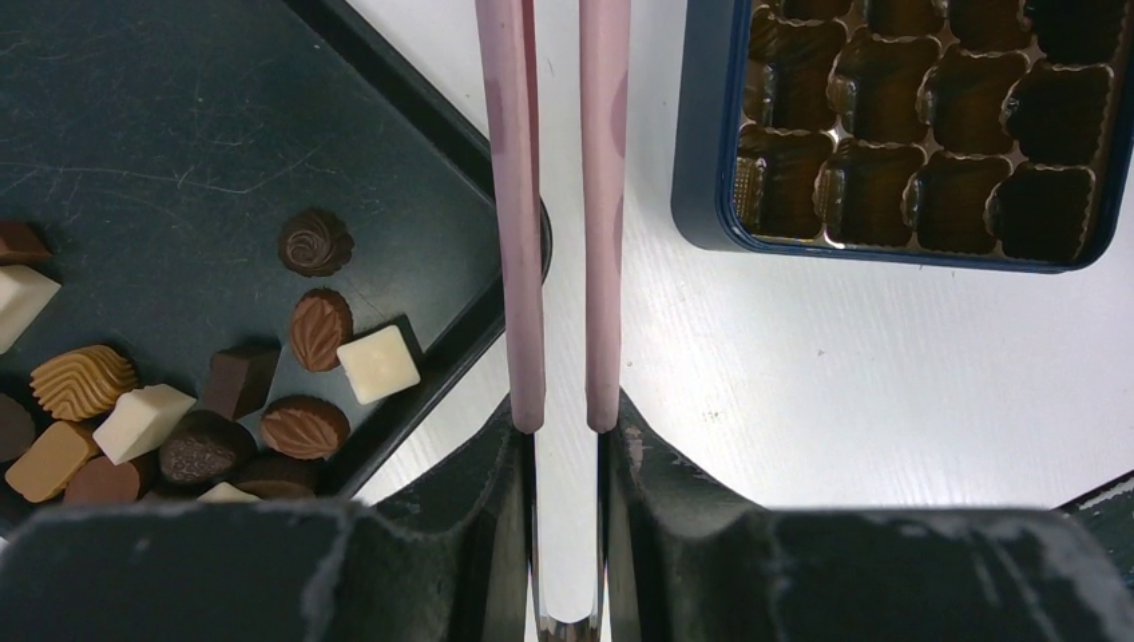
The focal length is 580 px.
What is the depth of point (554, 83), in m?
0.256
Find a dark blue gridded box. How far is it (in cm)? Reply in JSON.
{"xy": [903, 127], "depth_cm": 25.6}
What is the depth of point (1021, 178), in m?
0.252
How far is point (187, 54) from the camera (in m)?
0.228
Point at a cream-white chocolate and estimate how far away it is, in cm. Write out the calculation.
Position in the image: (376, 357)
Endpoints: (347, 378), (409, 352)
Span in the image = √((409 − 347)² + (378 − 352)²) = 67 px
Physical span ≈ 2.7 cm
Depth = focal length × physical span / span in the image = 580 × 2.7 / 67 = 23.4 cm
